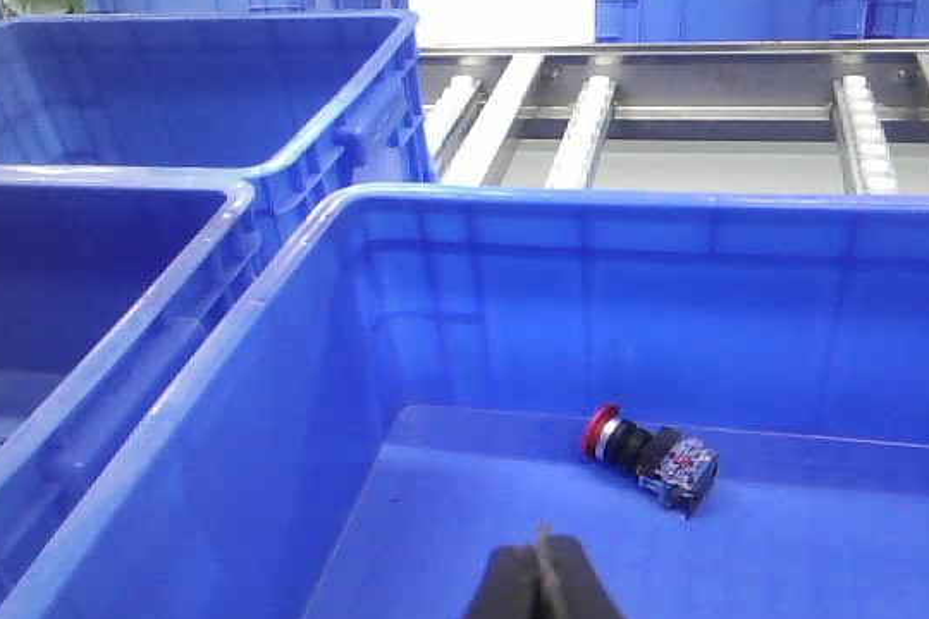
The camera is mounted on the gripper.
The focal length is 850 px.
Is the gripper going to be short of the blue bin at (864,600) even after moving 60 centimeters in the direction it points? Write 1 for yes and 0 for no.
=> 0
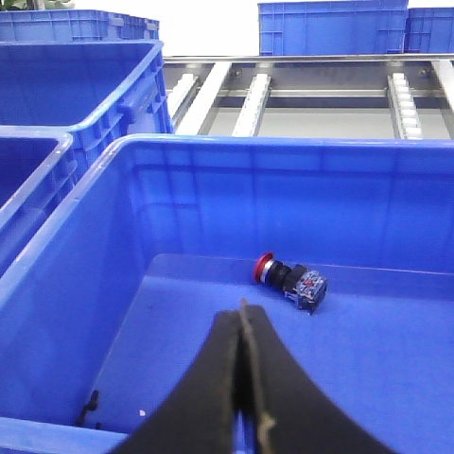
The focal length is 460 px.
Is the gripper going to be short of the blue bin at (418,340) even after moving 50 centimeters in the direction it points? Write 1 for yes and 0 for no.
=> 0
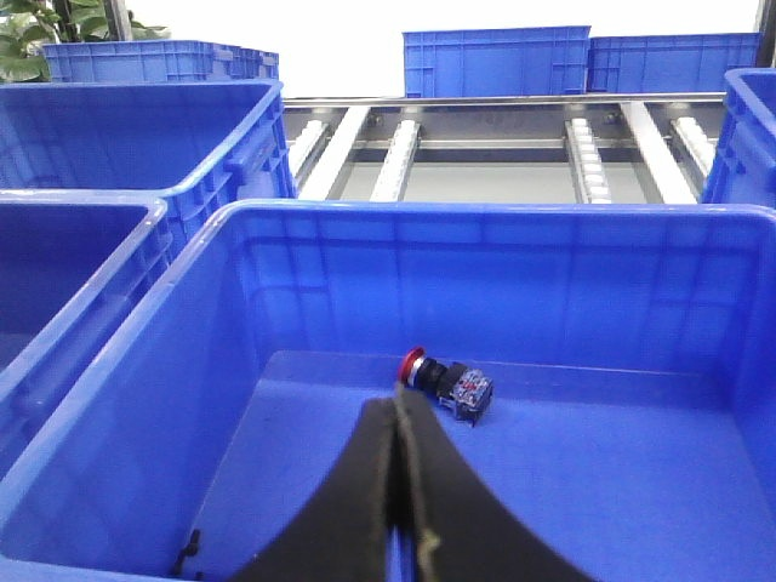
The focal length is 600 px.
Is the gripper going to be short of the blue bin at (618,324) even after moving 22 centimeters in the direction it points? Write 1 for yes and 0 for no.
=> 1
